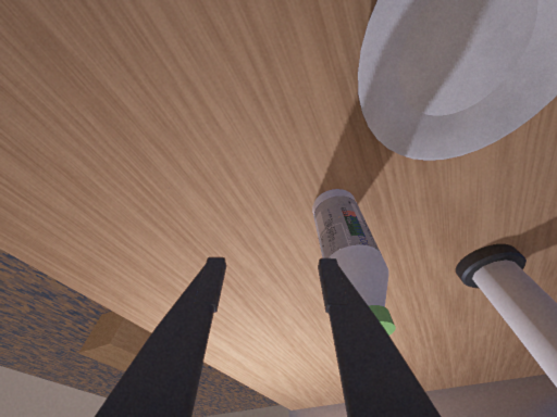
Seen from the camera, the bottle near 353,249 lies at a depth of 21.1 centimeters.
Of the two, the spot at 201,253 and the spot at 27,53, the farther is the spot at 201,253.
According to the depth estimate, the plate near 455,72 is 20.9 centimeters from the camera.
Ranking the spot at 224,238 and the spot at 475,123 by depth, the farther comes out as the spot at 224,238.
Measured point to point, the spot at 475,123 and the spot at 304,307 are 39.1 centimeters apart.
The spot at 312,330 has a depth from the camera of 51.8 centimeters.
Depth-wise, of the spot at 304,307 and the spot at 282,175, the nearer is the spot at 282,175.
